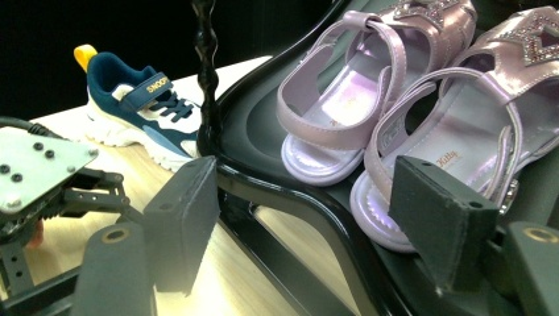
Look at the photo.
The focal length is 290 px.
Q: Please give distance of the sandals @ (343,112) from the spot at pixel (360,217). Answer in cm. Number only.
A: 7.6
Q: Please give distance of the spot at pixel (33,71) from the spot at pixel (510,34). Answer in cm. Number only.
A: 138.0
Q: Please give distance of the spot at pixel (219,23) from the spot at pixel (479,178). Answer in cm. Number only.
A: 154.7
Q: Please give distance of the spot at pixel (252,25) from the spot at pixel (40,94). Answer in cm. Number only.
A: 102.0
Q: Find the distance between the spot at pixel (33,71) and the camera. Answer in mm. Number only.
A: 1044
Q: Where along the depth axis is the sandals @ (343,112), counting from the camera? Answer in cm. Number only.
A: 19.7
